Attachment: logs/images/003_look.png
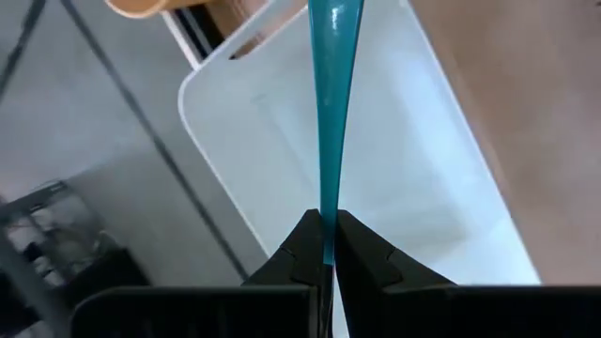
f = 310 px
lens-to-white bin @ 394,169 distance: 21.8 centimetres.
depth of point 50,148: 223.1 centimetres.
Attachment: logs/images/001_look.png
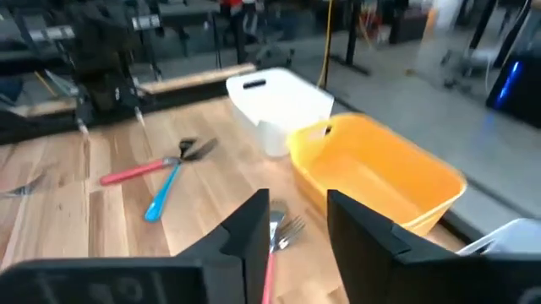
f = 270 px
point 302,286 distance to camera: 29.4 centimetres.
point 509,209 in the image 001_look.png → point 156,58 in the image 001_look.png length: 375.9 centimetres.
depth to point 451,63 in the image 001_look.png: 335.6 centimetres.
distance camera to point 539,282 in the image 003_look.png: 20.7 centimetres.
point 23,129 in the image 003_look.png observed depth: 229.0 centimetres.
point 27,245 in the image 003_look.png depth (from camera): 233.0 centimetres.
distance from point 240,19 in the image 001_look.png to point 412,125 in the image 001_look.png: 181.6 centimetres.
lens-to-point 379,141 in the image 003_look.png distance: 21.4 centimetres.
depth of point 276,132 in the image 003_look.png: 22.9 centimetres.
